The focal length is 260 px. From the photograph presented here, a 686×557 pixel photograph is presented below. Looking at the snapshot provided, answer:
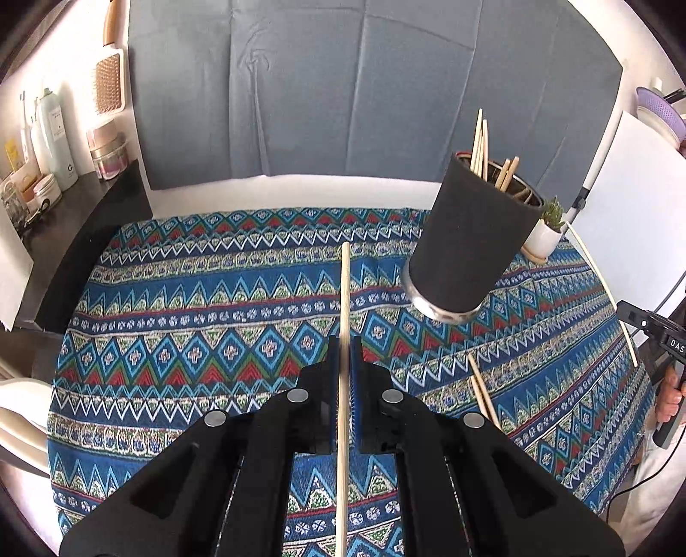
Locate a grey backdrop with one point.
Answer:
(365, 86)

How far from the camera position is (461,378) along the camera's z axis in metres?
0.239

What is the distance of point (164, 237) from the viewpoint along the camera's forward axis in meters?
0.310

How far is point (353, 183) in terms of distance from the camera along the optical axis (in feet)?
1.586

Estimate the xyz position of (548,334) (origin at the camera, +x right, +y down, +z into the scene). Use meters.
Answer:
(0.294, 0.078, 0.285)

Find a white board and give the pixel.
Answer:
(635,223)

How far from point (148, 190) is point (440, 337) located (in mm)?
552

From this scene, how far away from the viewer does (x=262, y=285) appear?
11.17 inches

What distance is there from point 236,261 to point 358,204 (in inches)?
11.74

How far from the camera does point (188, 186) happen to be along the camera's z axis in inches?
16.26

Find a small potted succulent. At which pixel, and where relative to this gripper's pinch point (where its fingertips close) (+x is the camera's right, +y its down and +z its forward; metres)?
(547, 232), offset (0.367, -0.120, 0.231)

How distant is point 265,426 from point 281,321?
0.201 m

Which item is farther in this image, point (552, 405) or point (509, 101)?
point (509, 101)

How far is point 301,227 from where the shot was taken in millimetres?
353

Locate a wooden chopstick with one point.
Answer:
(344,300)

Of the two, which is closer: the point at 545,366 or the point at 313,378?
the point at 313,378

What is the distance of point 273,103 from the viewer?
1.111 ft

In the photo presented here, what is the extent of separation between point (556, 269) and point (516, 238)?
1.124 feet

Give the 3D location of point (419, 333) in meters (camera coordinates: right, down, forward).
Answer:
(0.083, 0.058, 0.270)

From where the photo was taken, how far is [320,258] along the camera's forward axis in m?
0.325

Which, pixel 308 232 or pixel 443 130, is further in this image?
pixel 443 130

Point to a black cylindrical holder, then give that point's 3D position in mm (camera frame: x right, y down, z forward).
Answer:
[467, 240], at (114, -35, 219)
